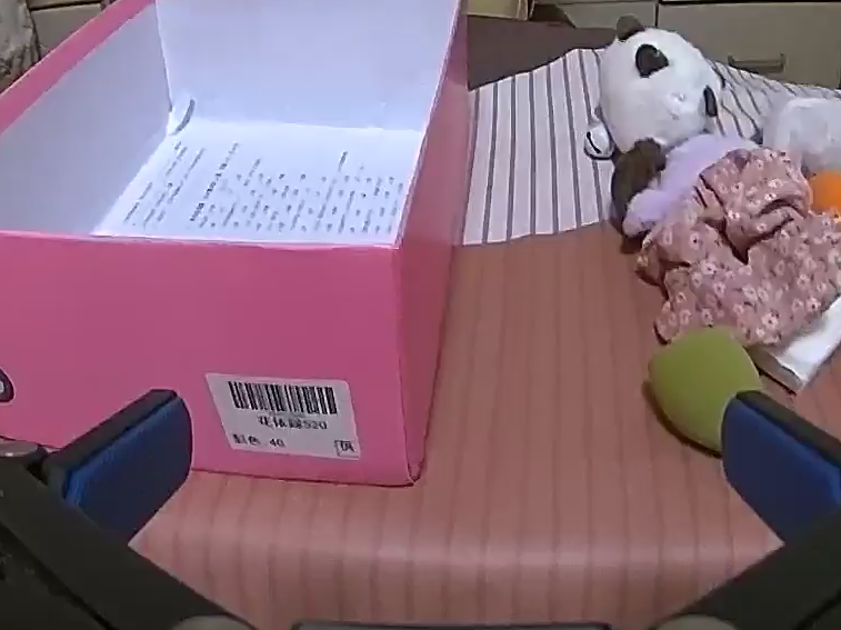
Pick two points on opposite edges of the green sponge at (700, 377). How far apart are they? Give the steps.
True size ≈ 4.5 cm
Edges: (669, 429), (730, 331)
Size in pixels = √((730 - 669)² + (429 - 331)²) = 115 px
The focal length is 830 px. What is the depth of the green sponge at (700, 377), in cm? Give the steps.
Distance = focal length × true size / size in pixels = 830 × 4.5 / 115 = 32.5 cm
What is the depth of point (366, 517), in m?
0.285
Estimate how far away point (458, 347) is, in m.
0.364
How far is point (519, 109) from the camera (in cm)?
55.5
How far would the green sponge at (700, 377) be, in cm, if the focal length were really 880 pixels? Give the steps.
Distance = focal length × true size / size in pixels = 880 × 4.5 / 115 = 34.4 cm
